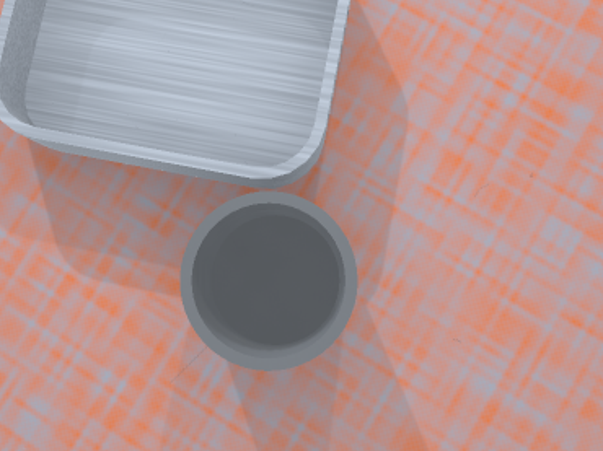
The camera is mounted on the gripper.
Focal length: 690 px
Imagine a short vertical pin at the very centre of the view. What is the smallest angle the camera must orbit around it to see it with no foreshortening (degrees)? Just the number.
86

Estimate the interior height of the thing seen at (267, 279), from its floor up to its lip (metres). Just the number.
0.037

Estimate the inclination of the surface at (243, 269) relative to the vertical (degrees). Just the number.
90

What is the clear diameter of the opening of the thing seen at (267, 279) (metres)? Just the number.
0.044

